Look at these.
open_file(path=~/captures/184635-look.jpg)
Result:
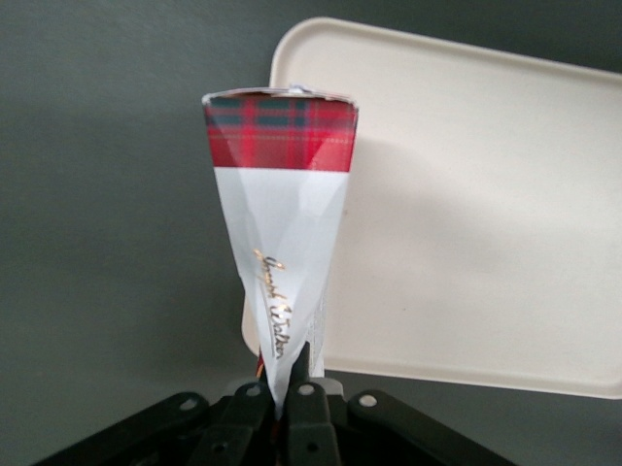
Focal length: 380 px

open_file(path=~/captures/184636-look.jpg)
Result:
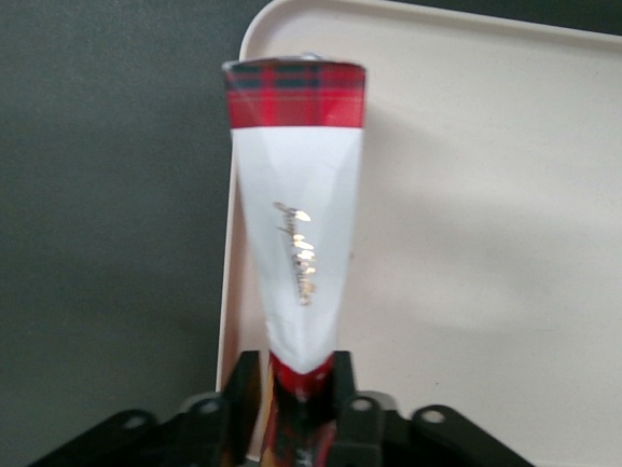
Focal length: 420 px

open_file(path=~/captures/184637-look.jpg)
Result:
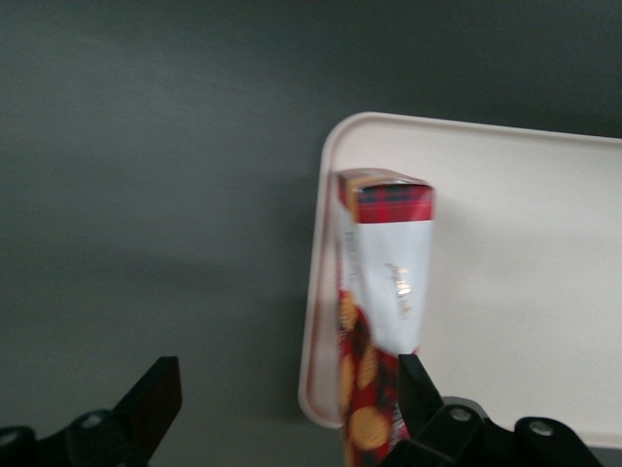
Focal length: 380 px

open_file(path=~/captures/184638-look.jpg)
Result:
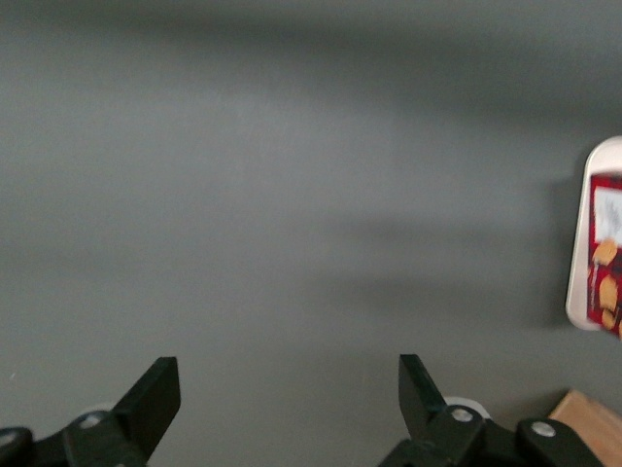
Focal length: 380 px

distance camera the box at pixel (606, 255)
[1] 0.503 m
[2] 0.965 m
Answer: 1
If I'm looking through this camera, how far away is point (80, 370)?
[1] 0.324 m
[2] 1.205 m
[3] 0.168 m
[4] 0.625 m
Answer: 4
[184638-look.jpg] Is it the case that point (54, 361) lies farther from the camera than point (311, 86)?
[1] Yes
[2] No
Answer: 1
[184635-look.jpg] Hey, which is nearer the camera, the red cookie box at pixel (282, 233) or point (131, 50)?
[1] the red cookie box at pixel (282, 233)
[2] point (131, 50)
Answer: 1
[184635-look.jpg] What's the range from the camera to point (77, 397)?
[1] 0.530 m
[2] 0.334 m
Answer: 2
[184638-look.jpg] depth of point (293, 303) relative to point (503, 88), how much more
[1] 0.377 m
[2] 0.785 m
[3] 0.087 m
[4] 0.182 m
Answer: 3
